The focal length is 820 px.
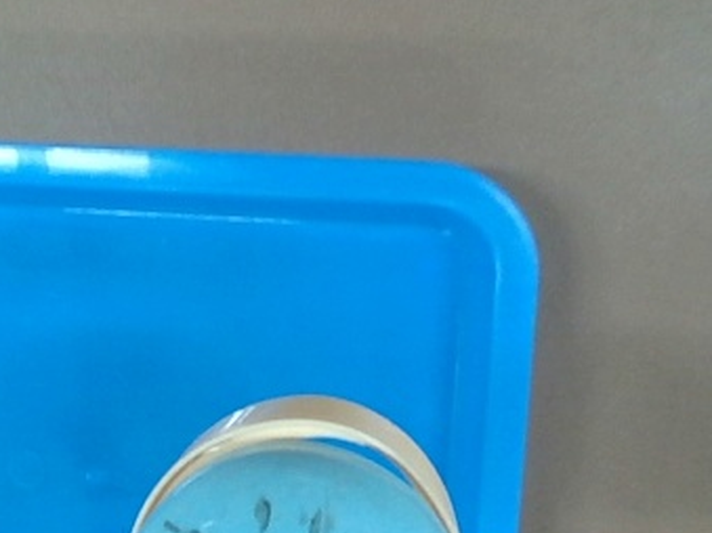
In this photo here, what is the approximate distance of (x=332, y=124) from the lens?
29.9 centimetres

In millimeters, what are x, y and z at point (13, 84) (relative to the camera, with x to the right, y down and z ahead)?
(-132, -70, 312)

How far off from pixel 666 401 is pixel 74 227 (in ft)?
0.764

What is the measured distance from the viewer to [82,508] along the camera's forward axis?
1.083 feet

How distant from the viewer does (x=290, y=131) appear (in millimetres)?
301

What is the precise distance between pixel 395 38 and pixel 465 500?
0.551 ft

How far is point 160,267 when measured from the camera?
311mm

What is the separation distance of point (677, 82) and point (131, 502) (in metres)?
0.262

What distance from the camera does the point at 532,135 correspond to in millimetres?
291

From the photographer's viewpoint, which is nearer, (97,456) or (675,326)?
(675,326)

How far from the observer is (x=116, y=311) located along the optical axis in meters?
0.316

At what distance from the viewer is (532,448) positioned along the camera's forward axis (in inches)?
12.03

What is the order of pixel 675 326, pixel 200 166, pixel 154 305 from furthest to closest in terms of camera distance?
pixel 154 305
pixel 675 326
pixel 200 166

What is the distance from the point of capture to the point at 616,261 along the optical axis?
29.3cm

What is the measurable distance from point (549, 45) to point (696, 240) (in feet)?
0.284

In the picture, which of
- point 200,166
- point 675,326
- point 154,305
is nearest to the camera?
point 200,166

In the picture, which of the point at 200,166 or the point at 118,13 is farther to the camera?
the point at 118,13

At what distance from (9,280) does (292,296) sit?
4.51 inches

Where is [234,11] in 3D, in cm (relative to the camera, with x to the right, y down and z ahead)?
(-4.4, -9.3, 29.8)

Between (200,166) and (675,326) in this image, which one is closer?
(200,166)

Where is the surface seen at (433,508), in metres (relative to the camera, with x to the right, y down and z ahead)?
(0.013, 0.040, 0.133)

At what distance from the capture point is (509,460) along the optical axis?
0.275m

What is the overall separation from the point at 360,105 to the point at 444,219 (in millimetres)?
54
